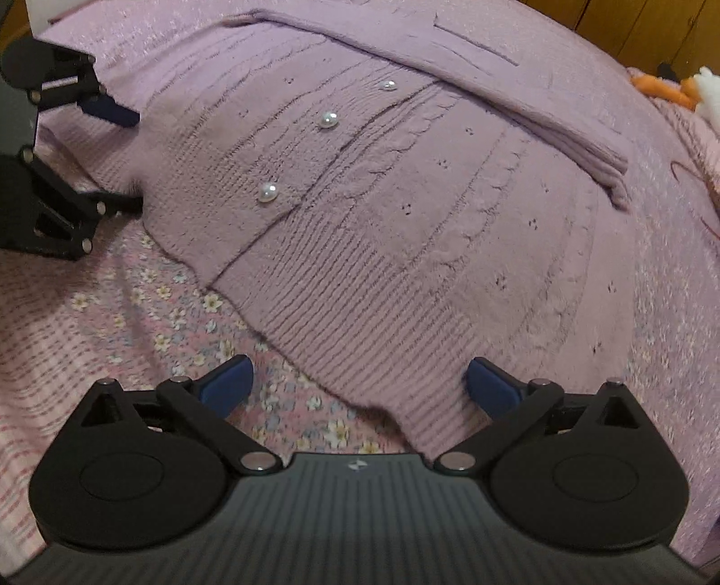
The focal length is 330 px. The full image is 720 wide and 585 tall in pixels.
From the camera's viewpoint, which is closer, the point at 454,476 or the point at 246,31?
the point at 454,476

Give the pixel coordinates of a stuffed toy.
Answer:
(703,93)

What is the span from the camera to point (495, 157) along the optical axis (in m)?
0.218

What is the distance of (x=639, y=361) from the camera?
166 mm

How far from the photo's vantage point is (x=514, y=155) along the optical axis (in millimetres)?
226

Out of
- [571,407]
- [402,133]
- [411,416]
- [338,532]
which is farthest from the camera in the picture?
[402,133]

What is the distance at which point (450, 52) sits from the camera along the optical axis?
0.297 meters

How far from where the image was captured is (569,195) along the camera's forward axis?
0.219m

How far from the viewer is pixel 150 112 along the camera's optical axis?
0.587ft

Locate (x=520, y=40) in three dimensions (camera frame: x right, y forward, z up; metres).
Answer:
(0.303, 0.440, 0.467)

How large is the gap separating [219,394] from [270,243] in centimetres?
8.4

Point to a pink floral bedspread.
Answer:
[134,315]

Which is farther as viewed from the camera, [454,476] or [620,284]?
[620,284]

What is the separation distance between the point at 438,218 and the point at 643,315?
17.7 cm

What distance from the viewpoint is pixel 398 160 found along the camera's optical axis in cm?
19.4

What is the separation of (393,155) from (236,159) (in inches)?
3.75

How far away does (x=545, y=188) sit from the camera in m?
0.215

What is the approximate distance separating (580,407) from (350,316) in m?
0.102

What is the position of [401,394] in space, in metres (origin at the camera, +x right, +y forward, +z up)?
(0.018, 0.138, -0.044)

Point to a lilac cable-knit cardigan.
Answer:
(450, 202)
